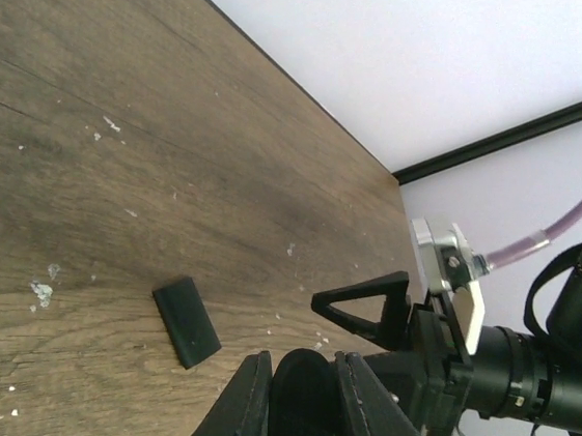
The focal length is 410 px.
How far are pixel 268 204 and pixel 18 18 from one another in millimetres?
270

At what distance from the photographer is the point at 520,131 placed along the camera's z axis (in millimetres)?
872

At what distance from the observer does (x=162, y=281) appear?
1.002 feet

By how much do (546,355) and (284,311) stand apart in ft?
0.797

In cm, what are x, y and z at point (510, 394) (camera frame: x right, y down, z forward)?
(13.4, 10.7, 23.8)

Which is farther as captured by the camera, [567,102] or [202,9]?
[567,102]

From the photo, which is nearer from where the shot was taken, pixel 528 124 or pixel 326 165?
pixel 326 165

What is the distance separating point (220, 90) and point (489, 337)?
1.180ft

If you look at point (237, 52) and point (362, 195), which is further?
point (362, 195)

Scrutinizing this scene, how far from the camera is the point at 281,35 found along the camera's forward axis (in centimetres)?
59.6

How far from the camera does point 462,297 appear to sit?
0.793 ft

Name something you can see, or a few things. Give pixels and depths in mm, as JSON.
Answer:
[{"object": "remote", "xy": [187, 322], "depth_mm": 304}]

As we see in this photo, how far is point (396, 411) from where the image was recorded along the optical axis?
0.064 meters

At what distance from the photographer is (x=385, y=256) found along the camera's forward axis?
0.735 m

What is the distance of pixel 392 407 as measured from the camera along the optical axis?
65 millimetres

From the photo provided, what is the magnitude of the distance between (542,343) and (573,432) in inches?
2.35

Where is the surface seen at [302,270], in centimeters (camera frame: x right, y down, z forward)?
(1.4, 6.3, 47.9)

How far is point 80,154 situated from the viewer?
0.925 feet
